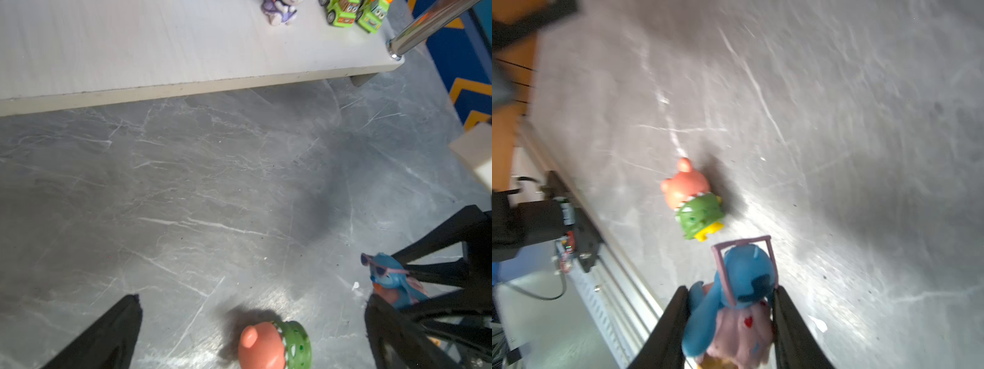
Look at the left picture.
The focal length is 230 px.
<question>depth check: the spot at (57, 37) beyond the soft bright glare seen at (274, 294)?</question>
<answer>no</answer>
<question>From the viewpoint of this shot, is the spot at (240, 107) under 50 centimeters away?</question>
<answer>yes</answer>
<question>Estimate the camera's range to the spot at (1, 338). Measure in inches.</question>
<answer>It's roughly 6.1 inches from the lens.</answer>
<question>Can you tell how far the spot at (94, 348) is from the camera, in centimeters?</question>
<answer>It's roughly 7.1 centimeters from the lens.</answer>
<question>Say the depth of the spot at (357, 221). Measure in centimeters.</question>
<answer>About 30.6 centimeters from the camera.</answer>
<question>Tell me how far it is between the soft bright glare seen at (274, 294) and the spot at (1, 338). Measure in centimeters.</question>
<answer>It comes to 20.1 centimeters.</answer>
